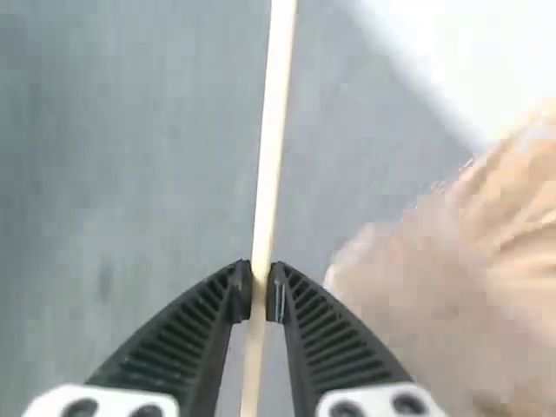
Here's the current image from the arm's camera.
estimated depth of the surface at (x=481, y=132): 14.0 inches.
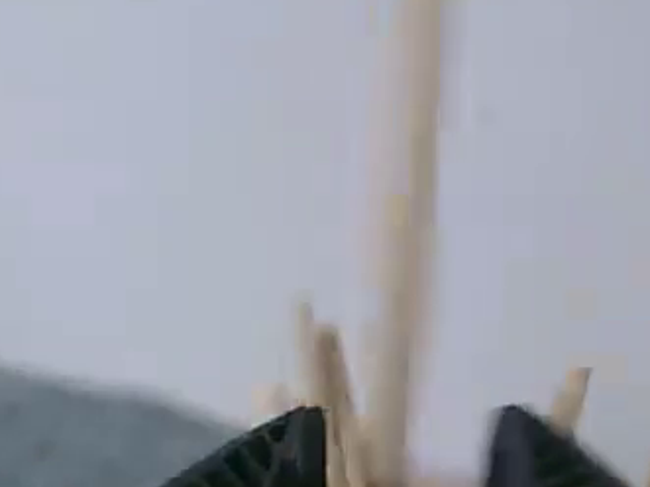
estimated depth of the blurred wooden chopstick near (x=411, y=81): 11.4 inches.
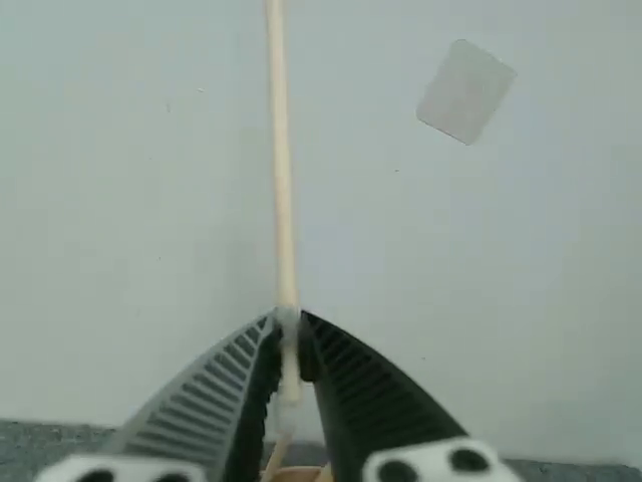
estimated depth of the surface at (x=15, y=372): 14.2 inches.
